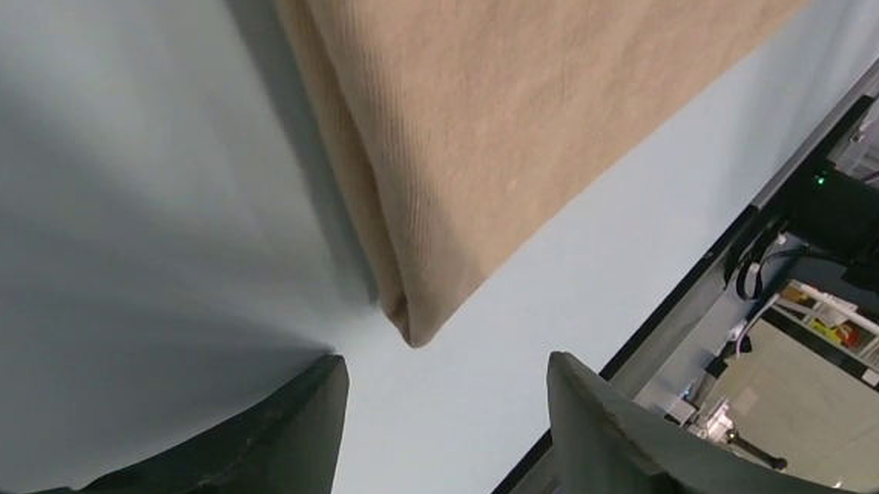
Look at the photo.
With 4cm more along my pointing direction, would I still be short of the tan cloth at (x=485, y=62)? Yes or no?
no
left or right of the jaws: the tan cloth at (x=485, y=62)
right
